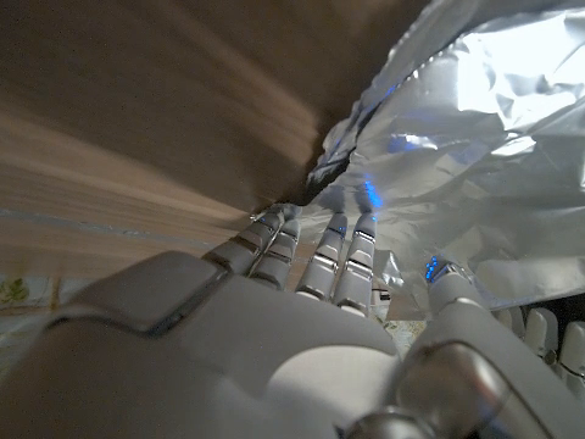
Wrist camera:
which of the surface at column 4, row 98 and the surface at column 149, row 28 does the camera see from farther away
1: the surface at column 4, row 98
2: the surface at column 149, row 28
1
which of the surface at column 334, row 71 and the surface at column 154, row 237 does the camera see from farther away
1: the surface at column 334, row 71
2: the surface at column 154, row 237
2
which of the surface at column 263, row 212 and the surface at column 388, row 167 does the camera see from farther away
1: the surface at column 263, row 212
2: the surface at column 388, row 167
1
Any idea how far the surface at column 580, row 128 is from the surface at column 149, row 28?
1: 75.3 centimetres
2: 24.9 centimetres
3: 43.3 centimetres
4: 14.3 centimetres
4
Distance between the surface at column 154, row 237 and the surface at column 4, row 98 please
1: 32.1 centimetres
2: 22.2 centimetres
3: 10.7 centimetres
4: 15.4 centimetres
4
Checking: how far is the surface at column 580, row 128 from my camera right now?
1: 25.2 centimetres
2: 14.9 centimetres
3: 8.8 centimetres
3
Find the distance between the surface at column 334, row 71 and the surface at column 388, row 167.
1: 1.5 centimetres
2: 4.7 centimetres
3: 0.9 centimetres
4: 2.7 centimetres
2
